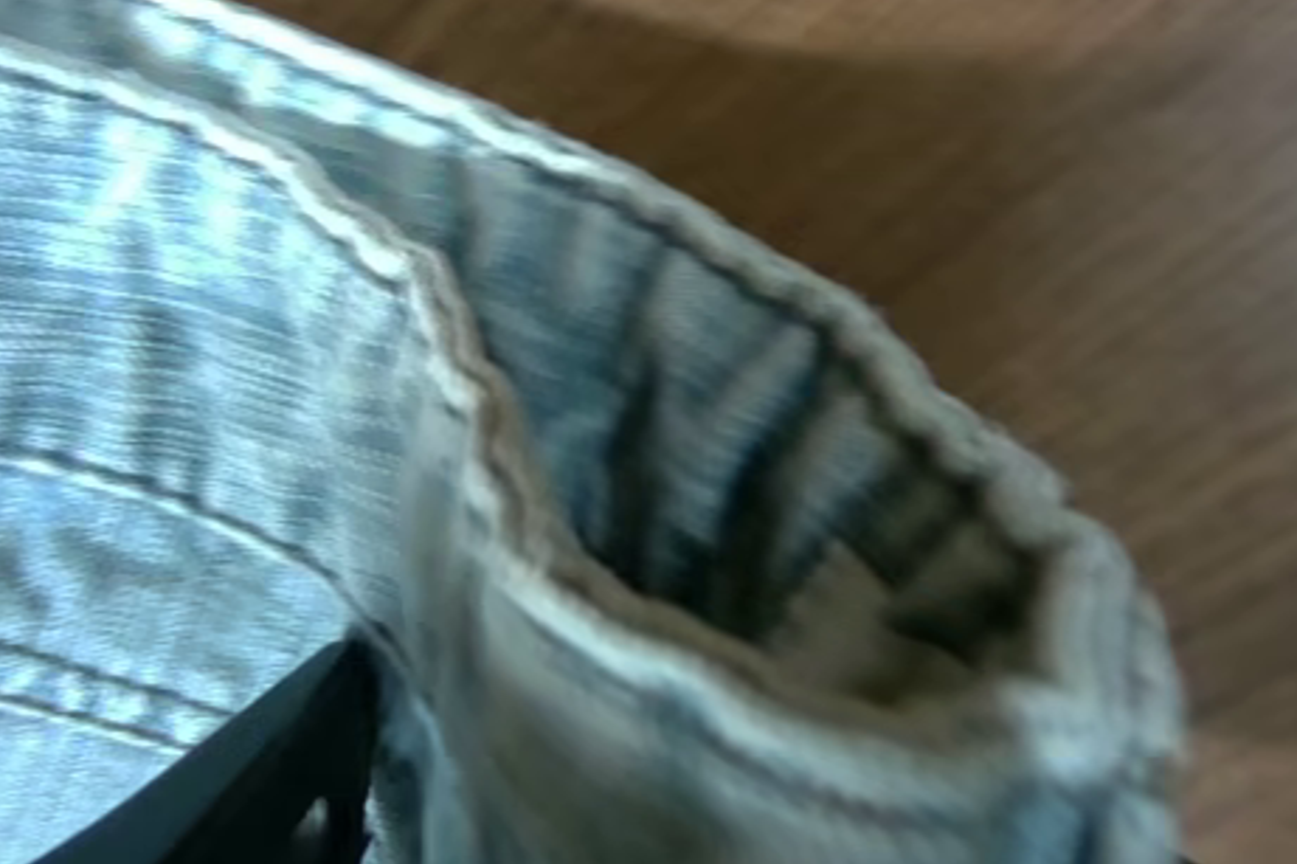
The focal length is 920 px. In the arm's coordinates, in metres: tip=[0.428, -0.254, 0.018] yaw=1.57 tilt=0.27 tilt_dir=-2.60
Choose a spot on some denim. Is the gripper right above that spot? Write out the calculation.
Denim: pixel (654, 477)
Where the gripper would land: (616, 687)
Error right in the image: about 0.003 m
Error up in the image: about 0.020 m
Image right, in the arm's axes = (cos(yaw), sin(yaw)) = (cos(1.57), sin(1.57)) = (0.001, 1.000)
Image up, in the arm's axes = (-sin(yaw), cos(yaw)) = (-1.000, 0.001)
Move = error right * image right + error up * image up = 0.003 * (0.001, 1.000) + 0.020 * (-1.000, 0.001) = (-0.020, 0.003) m
New position = tip + move = (0.428, -0.254) + (-0.020, 0.003) = (0.408, -0.251) m
Distance to move = sqrt((-0.020)^2 + 0.003^2) = 0.02022 m
Lined up (within 0.02 m)? 0.02022 >= 0.02, so no
